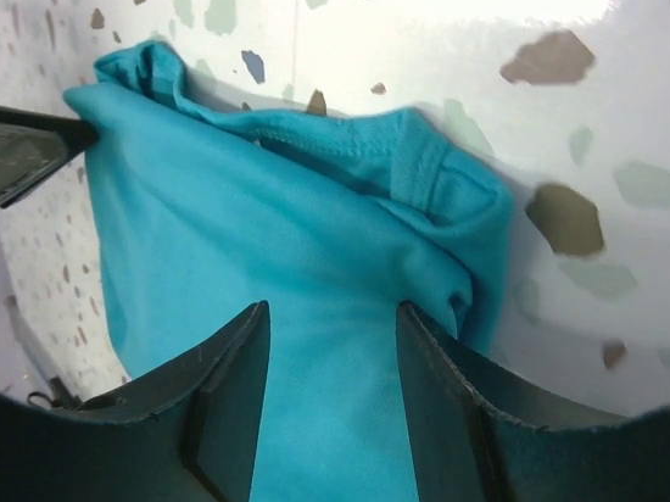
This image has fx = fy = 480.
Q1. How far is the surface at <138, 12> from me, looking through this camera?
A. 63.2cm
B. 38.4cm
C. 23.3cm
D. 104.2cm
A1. C

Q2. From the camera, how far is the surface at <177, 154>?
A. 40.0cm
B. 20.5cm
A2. B

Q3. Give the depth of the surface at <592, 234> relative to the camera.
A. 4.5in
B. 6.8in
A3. A

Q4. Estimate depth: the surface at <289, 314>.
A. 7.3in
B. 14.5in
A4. A

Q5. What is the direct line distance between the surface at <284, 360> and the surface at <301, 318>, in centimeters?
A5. 2.3cm

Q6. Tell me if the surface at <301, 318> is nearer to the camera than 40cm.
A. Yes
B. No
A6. A

